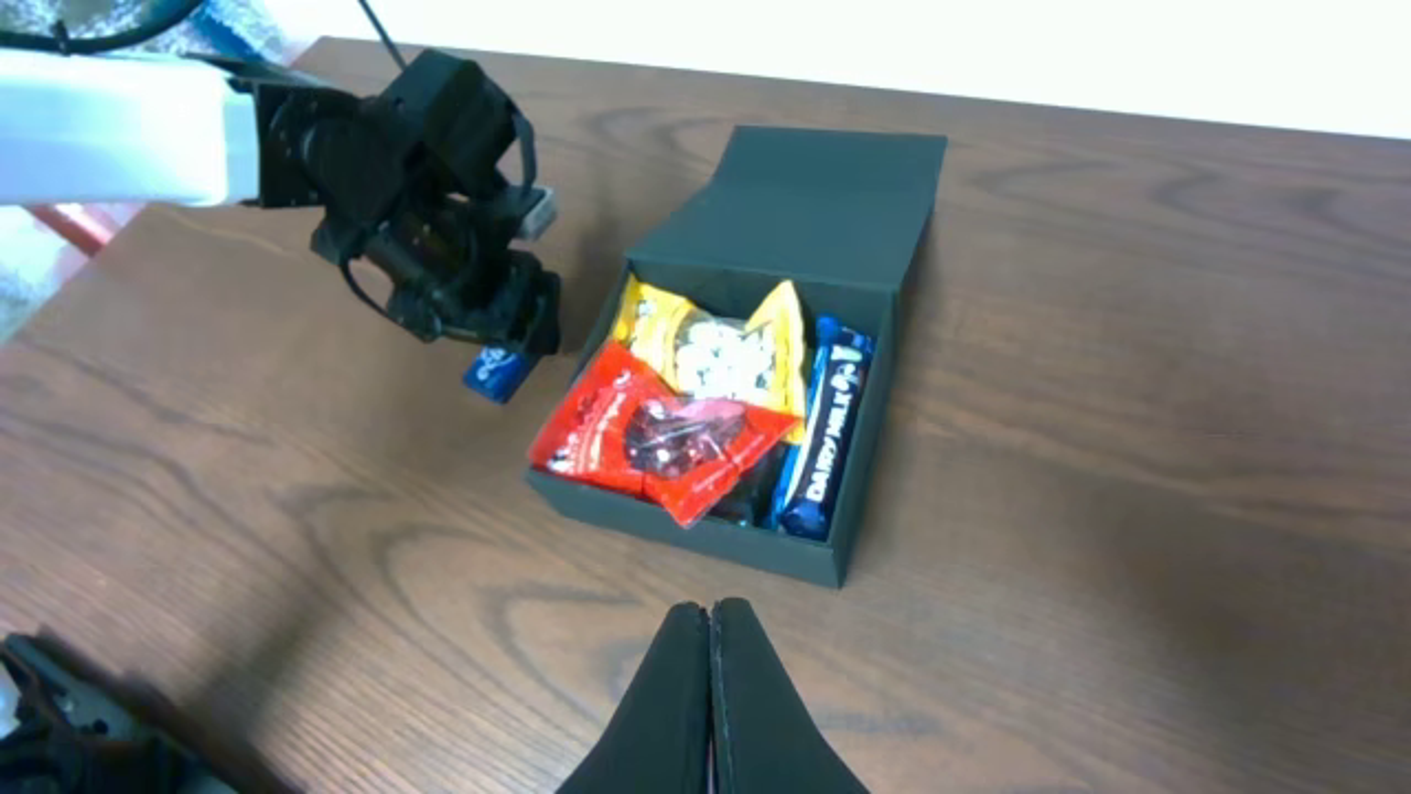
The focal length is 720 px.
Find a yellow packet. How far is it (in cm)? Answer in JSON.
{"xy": [733, 360], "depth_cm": 48.7}
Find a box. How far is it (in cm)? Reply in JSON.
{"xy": [810, 210], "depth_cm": 59.0}
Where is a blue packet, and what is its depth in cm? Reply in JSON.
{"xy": [805, 492], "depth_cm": 44.0}
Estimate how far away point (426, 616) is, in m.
0.50
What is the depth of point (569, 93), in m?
0.79
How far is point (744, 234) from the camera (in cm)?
54.9
